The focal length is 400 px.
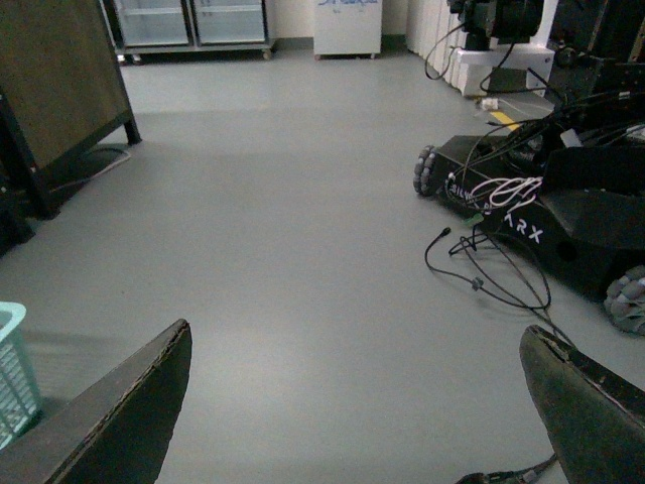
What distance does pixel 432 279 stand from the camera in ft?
2.956

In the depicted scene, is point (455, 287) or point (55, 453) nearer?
point (55, 453)

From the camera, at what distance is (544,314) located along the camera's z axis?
2.547 ft

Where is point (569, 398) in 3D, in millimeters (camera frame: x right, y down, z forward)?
(51, 32, 82)

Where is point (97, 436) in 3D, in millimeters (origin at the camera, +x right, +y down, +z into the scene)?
(-37, 31, 65)

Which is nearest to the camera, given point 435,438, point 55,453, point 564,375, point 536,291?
point 55,453

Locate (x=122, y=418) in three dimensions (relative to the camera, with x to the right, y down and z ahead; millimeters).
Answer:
(-36, 31, 71)

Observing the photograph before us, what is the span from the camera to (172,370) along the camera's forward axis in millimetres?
88

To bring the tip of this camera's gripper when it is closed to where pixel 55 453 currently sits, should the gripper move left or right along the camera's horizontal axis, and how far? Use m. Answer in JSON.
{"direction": "left", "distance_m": 0.048}

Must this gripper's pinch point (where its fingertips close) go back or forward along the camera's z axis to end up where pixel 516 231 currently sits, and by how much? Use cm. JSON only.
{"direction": "forward", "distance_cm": 79.6}

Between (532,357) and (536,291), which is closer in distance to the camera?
(532,357)

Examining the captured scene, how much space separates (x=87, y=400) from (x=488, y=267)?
3.133 ft

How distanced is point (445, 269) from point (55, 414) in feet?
3.031

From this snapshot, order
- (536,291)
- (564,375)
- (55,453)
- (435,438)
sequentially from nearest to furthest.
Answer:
(55,453) → (564,375) → (435,438) → (536,291)

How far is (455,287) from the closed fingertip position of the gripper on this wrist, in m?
0.826

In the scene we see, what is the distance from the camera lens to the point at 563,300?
32.08 inches

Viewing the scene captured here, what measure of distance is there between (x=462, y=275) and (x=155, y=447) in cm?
89.7

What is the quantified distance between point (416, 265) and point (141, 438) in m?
0.907

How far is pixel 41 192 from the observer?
116.2cm

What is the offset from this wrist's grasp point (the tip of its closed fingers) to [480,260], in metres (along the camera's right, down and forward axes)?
(0.366, 0.011, 0.851)

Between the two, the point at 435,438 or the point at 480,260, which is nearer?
the point at 435,438

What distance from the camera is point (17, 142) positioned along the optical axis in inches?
42.46

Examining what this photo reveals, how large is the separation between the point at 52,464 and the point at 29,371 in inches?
27.16

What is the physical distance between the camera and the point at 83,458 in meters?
0.062

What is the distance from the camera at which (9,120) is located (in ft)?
3.456

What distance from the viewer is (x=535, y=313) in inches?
30.91

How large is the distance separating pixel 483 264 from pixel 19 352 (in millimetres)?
898
